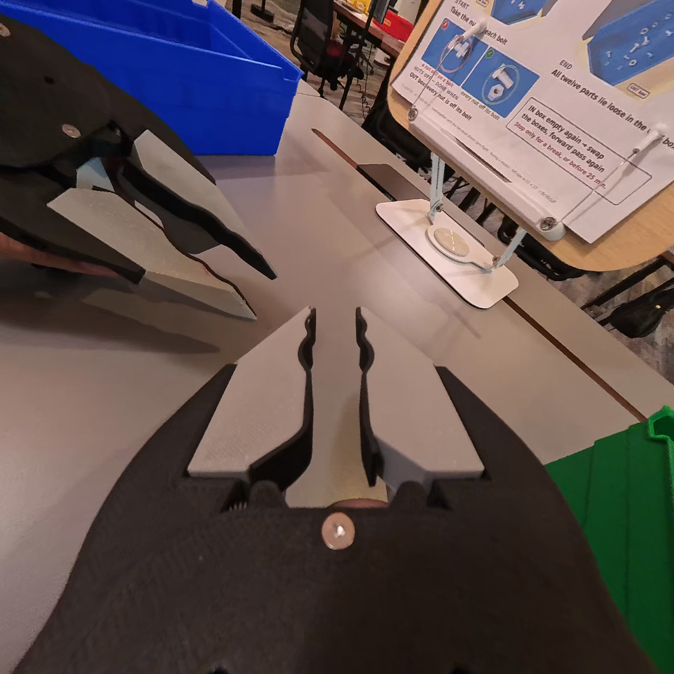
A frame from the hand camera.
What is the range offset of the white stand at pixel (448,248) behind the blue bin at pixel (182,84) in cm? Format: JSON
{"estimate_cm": 14.8}
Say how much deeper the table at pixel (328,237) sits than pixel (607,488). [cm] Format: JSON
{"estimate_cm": 16.7}
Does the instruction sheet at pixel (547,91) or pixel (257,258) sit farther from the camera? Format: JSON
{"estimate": "instruction sheet at pixel (547,91)"}
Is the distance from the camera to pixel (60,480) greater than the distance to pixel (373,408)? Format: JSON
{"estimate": true}
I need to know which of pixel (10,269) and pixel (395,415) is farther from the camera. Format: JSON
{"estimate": "pixel (10,269)"}
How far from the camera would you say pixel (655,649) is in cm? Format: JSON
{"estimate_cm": 10.6}
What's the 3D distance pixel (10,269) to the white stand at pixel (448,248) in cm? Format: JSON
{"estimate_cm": 45.9}
